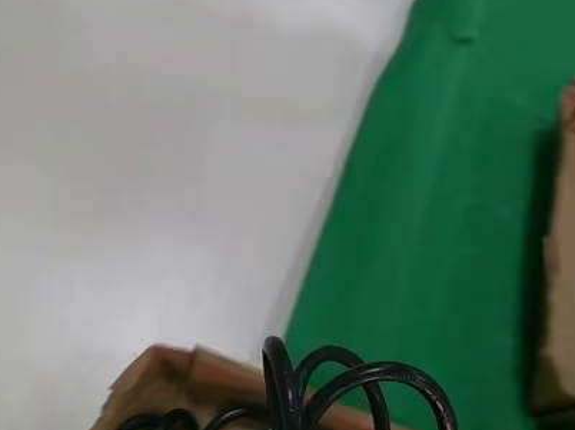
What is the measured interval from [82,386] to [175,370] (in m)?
0.057

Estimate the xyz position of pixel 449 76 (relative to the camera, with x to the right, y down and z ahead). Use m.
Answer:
(0.122, -0.105, 0.441)

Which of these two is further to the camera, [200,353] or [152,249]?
[152,249]

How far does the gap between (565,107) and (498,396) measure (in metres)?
0.228

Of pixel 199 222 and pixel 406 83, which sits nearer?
pixel 199 222

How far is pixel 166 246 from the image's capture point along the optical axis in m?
0.349

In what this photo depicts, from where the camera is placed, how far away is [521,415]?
339 mm

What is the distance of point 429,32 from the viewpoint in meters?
0.457

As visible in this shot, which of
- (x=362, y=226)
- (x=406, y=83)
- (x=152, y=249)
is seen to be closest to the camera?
(x=152, y=249)

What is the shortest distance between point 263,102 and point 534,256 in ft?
0.718

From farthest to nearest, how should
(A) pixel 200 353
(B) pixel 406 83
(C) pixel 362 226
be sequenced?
(B) pixel 406 83 → (C) pixel 362 226 → (A) pixel 200 353

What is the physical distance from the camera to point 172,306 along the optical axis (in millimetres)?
332

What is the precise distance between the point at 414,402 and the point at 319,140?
192 mm

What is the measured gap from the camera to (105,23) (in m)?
0.418

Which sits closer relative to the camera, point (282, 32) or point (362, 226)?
point (362, 226)

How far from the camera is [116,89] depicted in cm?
39.4

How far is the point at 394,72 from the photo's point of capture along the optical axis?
44.9cm

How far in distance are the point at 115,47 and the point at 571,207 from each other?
0.354 meters

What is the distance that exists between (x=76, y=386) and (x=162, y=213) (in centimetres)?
11.9

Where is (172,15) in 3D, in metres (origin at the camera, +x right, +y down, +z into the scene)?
(-0.090, -0.155, 0.436)

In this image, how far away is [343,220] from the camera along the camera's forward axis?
38.2cm

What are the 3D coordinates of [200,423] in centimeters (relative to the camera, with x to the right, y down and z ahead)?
(-4.8, 11.5, 29.9)

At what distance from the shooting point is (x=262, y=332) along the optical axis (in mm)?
338
